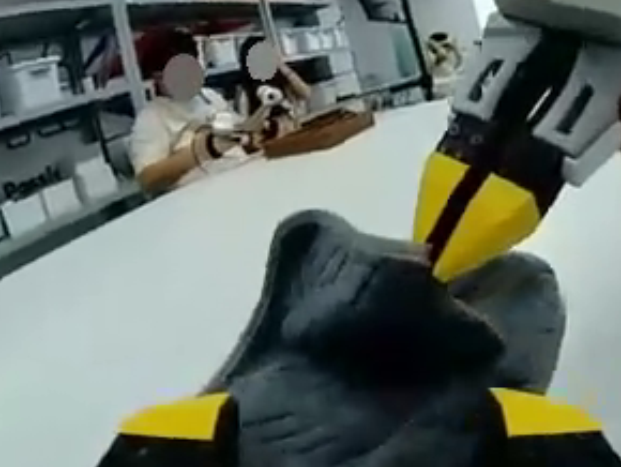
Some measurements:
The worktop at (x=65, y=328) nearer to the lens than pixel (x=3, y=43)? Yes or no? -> Yes.
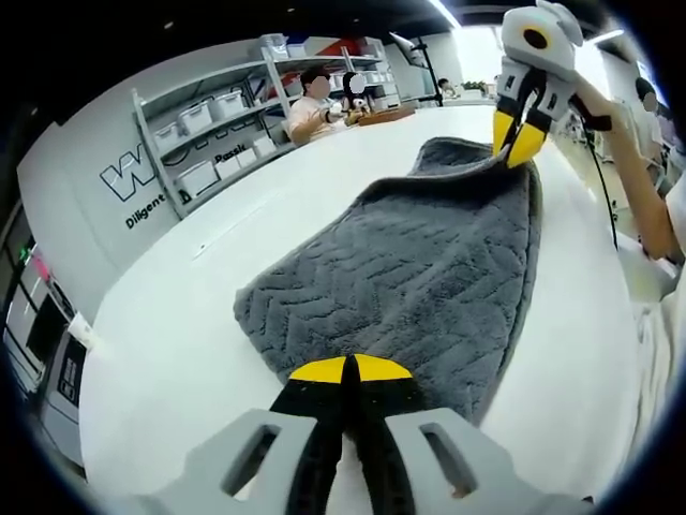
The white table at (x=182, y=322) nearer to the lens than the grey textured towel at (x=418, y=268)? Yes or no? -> No.
